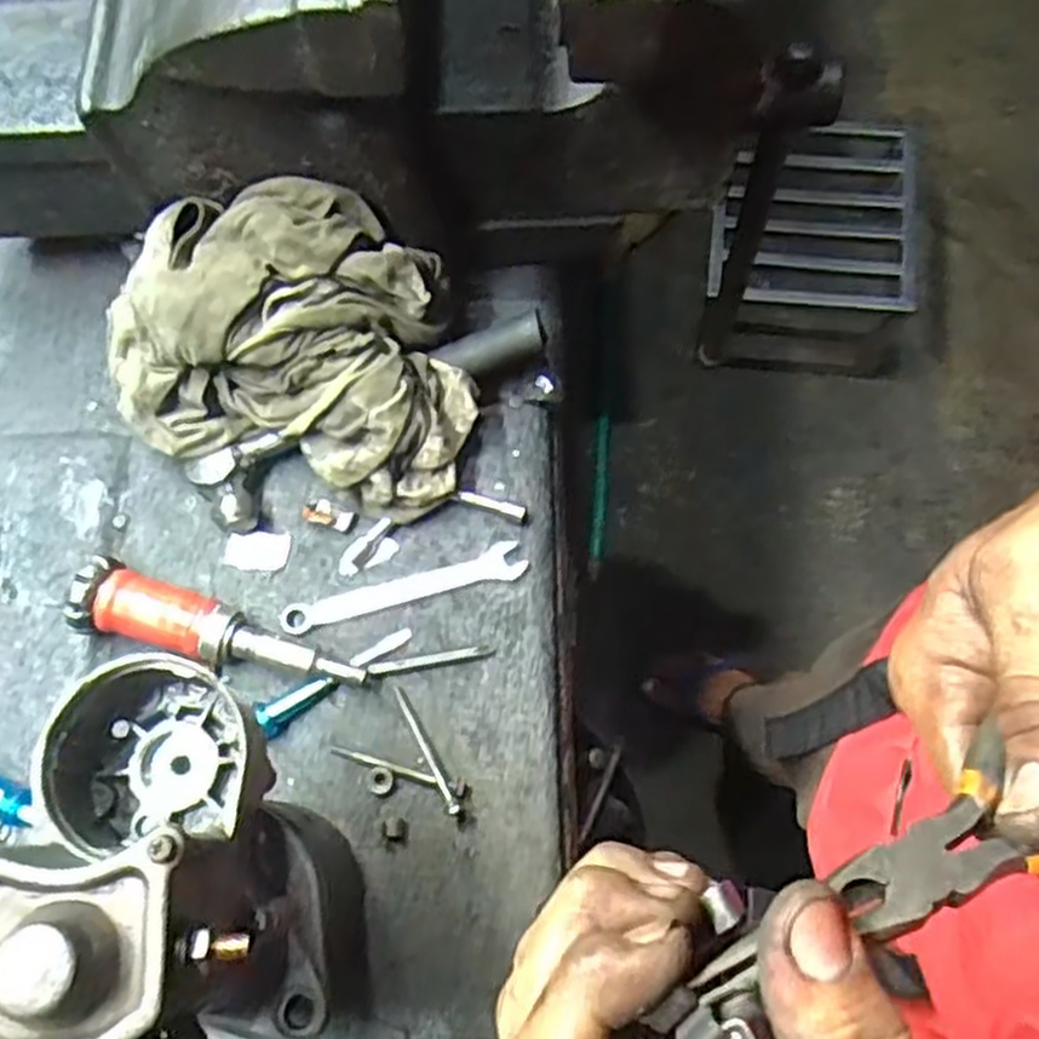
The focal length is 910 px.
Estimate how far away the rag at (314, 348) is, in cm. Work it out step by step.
Edge pixels: (111, 380), (471, 380)
Real span across the line of sight ≈ 22.1 cm
Apparent span = 471 - 111 = 360 px
Depth = focal length × real span / apparent span = 910 × 22.1 / 360 = 55.9 cm
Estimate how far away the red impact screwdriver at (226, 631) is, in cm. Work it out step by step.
Edge pixels: (69, 587), (368, 677)
Real span across the line of sight ≈ 19.0 cm
Apparent span = √((368 - 69)² + (677 - 587)²) = 312 px
Depth = focal length × real span / apparent span = 910 × 19.0 / 312 = 55.4 cm
